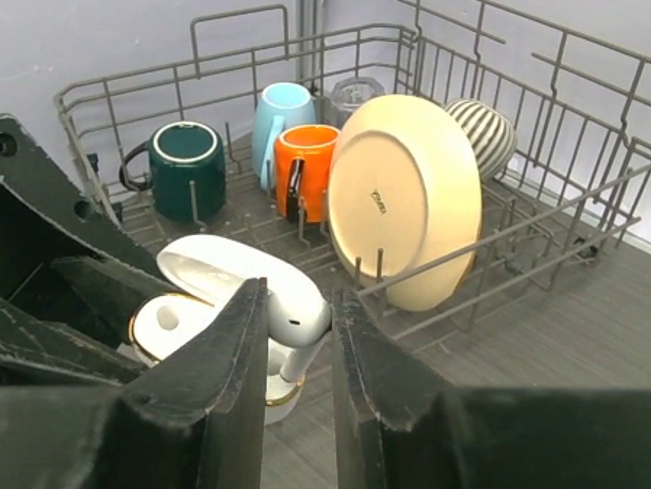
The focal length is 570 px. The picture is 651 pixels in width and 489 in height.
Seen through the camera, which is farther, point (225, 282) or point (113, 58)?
point (113, 58)

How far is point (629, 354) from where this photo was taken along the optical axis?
0.582 meters

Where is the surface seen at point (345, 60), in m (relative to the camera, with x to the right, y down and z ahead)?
(0.032, -0.295, 0.903)

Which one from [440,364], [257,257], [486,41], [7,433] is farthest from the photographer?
[486,41]

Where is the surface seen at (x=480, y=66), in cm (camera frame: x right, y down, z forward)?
(19.3, -22.3, 70.8)

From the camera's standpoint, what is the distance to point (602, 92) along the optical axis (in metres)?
0.672

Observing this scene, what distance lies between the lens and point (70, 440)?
3.2cm

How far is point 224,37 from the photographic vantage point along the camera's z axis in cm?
80.2

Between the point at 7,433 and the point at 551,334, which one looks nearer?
the point at 7,433

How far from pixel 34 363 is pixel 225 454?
0.400ft

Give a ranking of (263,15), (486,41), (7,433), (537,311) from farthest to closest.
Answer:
(263,15)
(486,41)
(537,311)
(7,433)

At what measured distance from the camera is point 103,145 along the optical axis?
712mm

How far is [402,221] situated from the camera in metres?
0.489

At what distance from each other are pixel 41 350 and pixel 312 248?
48.4 centimetres

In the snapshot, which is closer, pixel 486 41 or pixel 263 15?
pixel 486 41

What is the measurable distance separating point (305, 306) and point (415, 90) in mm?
735

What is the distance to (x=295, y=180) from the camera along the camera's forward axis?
23.18 inches

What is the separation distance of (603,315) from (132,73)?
0.609 meters

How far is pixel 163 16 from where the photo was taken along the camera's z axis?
28.14 inches

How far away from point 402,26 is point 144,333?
0.738m

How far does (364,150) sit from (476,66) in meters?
0.287

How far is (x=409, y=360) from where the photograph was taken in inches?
3.73

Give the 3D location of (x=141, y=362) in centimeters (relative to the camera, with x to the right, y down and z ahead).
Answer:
(-5.6, 3.5, 17.0)
